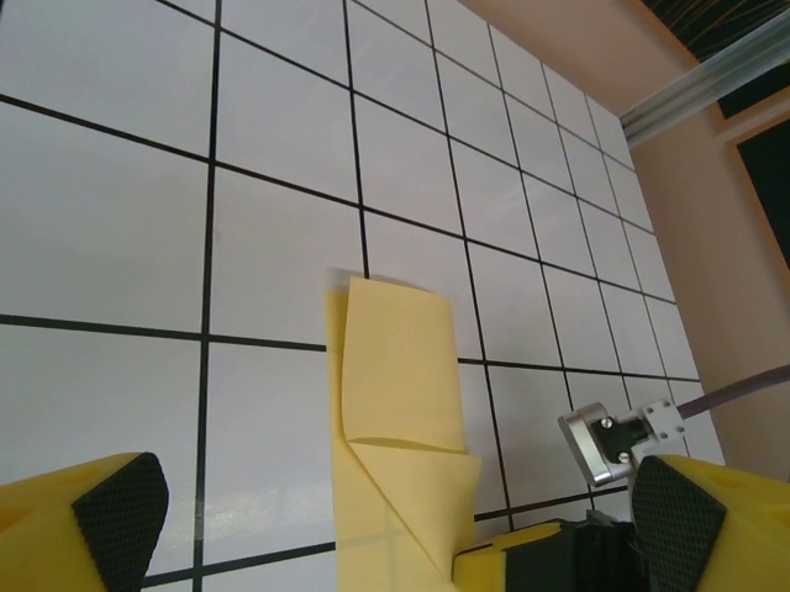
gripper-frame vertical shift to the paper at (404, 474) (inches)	5.5 down
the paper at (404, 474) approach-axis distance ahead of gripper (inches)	5.3
